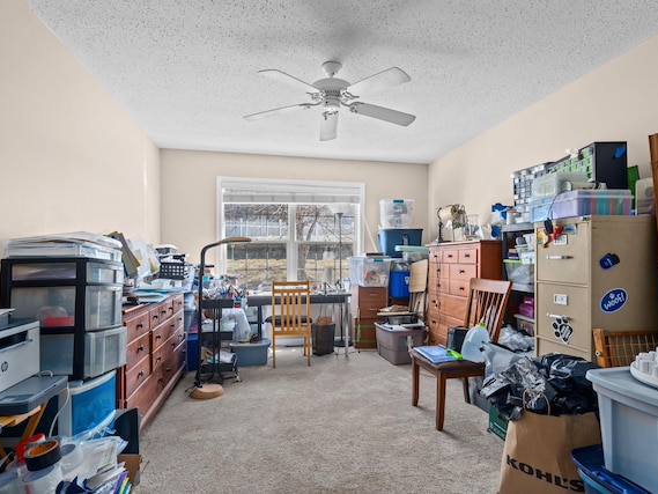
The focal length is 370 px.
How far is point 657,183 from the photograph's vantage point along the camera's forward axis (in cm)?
179

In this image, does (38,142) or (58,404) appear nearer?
(58,404)

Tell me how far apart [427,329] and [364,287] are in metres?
0.83

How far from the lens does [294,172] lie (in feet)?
15.8

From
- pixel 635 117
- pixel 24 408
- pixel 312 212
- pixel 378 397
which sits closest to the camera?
pixel 24 408

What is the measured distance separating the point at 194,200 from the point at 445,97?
312cm

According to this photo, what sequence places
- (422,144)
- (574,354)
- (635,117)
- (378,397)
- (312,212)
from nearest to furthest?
(574,354) → (635,117) → (378,397) → (422,144) → (312,212)

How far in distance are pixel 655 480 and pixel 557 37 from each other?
2280mm

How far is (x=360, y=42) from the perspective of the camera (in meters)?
2.22

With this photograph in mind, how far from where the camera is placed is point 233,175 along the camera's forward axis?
467 cm

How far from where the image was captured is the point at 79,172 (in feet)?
8.28

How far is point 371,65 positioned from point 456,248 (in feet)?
6.14

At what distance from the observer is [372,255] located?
451 cm

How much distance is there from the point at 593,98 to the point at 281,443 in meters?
3.10

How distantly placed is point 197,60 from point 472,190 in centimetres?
305

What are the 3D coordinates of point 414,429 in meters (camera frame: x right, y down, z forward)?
(0.54, 1.16, 2.34)

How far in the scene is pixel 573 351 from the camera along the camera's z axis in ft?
6.29

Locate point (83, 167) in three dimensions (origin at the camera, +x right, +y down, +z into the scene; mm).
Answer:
(-1703, -555, 2582)

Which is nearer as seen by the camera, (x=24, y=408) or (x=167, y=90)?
(x=24, y=408)

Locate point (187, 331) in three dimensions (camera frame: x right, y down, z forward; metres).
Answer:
(-1.42, 0.85, 3.73)

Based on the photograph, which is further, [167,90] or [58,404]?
[167,90]

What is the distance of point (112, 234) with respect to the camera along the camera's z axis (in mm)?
2780

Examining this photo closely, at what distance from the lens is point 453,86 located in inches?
111
